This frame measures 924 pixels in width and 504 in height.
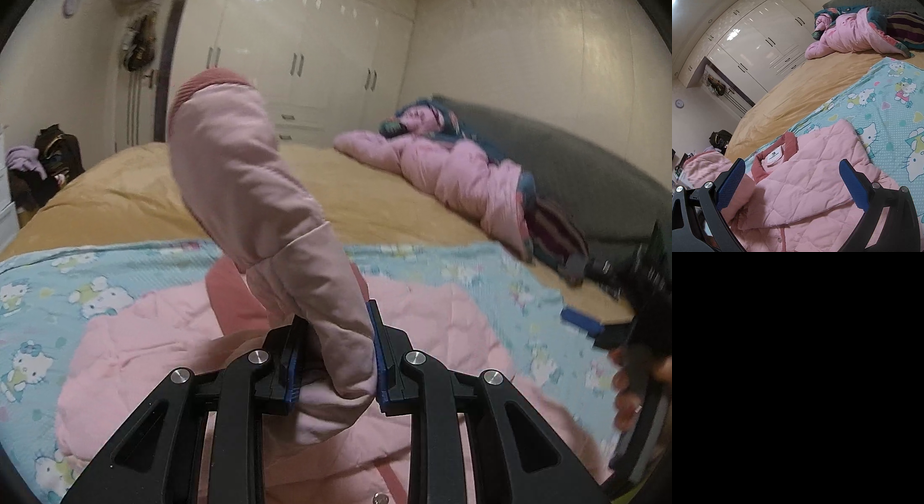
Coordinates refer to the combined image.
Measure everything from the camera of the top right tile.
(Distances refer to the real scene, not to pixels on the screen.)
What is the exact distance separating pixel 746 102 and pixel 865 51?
2.807 meters

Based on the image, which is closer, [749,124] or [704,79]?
[749,124]

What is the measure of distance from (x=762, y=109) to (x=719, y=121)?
7.055ft

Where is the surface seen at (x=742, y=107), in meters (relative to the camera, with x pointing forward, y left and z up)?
(2.909, 1.493, 0.512)

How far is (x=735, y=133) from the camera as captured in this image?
4.468 feet

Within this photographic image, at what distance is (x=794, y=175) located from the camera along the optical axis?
260 millimetres

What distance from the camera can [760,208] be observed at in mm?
249

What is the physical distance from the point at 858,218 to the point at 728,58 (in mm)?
2874

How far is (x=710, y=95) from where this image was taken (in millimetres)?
2699

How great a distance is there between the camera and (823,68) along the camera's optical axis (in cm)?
84.2

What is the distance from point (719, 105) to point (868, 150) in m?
3.644

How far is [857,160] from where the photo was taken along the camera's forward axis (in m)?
0.210

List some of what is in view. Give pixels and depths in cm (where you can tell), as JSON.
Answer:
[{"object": "pink quilted jacket", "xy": [809, 186], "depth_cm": 22.5}, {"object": "bed", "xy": [793, 91]}, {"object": "cartoon-print blanket", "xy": [900, 108]}]

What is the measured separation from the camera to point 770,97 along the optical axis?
4.429 feet

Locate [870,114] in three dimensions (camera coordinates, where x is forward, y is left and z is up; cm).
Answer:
(30.6, -21.5, 3.4)

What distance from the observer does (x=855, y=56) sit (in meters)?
0.634

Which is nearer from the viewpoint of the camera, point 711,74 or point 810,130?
point 810,130

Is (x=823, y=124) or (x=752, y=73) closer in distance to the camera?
(x=823, y=124)
